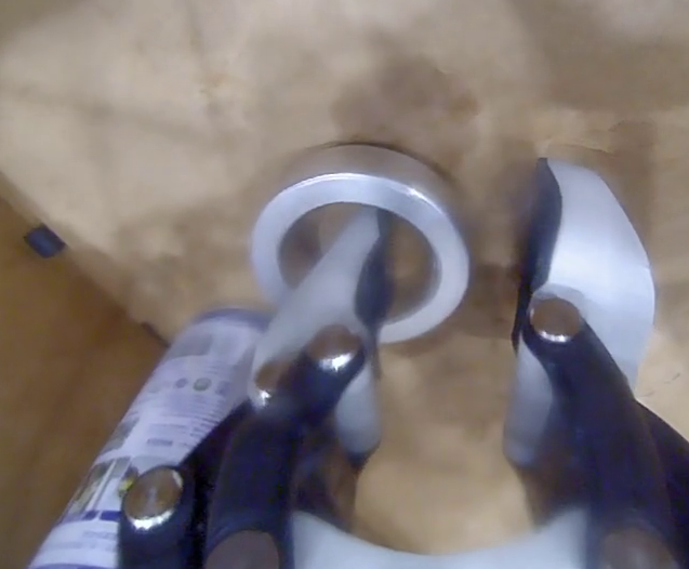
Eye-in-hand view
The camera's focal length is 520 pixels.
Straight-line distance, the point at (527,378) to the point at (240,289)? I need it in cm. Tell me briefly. Around 10.6 centimetres.
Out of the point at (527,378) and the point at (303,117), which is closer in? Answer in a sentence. It's the point at (527,378).
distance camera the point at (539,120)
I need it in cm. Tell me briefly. Depth: 11.3 centimetres.
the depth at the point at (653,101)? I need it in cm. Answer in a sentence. Its depth is about 10.2 centimetres.
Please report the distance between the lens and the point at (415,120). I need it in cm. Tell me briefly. Somewhere near 12.1 centimetres.
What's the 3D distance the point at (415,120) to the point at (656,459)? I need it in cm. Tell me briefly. approx 8.7 centimetres
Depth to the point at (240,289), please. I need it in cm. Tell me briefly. Looks like 17.0 centimetres.
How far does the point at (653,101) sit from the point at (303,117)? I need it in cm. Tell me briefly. About 8.3 centimetres.
